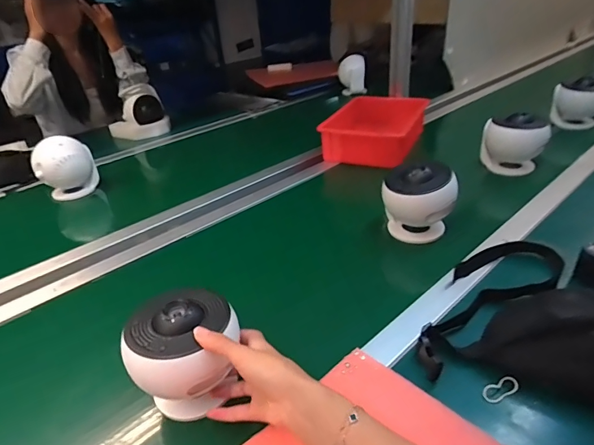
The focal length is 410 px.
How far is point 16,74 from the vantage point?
45.26 inches

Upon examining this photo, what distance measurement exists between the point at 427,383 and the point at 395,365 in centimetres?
3.7

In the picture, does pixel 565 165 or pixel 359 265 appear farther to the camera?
pixel 565 165

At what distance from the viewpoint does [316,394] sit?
338mm

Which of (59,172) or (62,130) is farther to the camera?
(62,130)

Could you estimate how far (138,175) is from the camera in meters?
1.558

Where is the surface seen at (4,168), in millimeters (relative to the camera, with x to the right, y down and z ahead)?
(-746, -139, 1036)

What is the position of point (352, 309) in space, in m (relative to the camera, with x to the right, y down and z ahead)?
(0.102, 0.158, 0.741)

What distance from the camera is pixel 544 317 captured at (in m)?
0.452

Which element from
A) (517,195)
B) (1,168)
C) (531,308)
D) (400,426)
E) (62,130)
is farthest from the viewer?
(62,130)

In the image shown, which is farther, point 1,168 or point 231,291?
point 1,168

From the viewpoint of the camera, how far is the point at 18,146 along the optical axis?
3.762 ft

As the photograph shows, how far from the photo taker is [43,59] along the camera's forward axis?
119.2cm

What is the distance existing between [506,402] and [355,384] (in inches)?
5.99

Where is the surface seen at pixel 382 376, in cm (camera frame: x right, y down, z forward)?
(9.2, 16.5, 43.5)

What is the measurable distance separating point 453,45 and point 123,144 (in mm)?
1165

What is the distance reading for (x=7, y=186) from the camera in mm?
1009

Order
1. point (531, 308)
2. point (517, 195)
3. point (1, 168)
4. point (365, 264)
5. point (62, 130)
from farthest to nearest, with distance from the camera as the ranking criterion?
point (62, 130) > point (1, 168) > point (517, 195) > point (365, 264) > point (531, 308)

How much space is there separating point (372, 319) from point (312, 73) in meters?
1.396

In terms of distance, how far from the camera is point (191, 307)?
41.7 cm

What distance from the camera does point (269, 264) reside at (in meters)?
0.844

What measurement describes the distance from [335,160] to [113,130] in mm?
767

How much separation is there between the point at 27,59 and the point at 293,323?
1077mm
